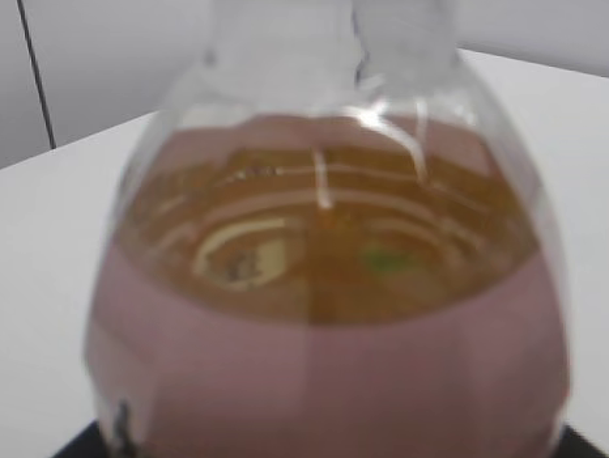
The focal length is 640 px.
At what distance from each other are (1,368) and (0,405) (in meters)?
0.02

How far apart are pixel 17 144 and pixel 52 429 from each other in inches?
14.08

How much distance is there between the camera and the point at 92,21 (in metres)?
0.57

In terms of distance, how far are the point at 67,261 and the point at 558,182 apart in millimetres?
324

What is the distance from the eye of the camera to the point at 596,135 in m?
0.51

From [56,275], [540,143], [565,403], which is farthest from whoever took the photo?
[540,143]

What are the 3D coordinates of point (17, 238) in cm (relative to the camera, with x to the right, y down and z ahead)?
(-17.3, 0.6, 39.1)

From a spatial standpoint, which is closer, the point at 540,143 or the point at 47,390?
the point at 47,390

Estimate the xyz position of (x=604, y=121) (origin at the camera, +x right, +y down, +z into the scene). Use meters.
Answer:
(0.249, -0.089, 0.536)

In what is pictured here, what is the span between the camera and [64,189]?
443mm

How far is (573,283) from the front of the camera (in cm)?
35.2

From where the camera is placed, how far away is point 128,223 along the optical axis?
0.39 meters

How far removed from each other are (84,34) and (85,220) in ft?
0.78

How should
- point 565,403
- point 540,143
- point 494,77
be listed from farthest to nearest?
point 494,77, point 540,143, point 565,403

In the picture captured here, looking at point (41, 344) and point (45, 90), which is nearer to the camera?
point (41, 344)

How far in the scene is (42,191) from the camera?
17.29 inches

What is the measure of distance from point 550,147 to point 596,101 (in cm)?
11.7

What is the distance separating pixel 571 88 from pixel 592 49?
0.245 feet

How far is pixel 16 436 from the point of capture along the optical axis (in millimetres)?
265

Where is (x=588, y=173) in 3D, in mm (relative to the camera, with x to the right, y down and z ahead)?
(202, -40, 459)

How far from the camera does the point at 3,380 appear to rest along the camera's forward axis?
0.29 meters

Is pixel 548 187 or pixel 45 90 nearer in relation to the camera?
pixel 548 187

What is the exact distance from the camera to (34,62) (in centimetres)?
54.8
